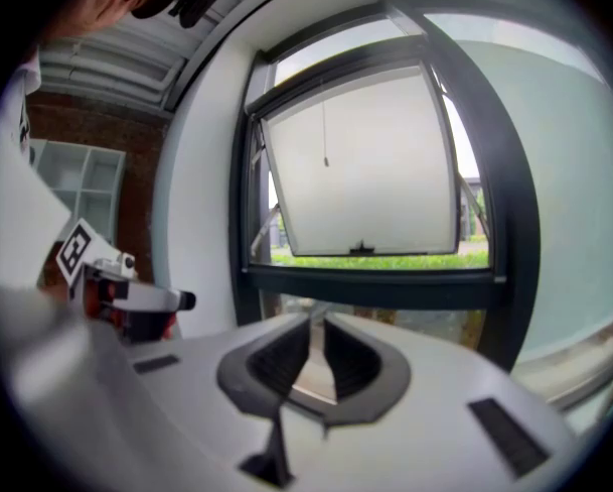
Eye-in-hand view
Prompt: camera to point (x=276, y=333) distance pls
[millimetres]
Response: 69 mm

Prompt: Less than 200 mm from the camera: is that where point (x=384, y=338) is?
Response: yes

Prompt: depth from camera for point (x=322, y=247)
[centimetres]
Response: 79.4 cm

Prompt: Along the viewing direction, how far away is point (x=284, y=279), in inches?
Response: 19.9 in

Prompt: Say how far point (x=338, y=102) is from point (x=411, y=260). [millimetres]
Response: 748 mm

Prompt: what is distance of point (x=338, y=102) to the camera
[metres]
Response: 0.489 m

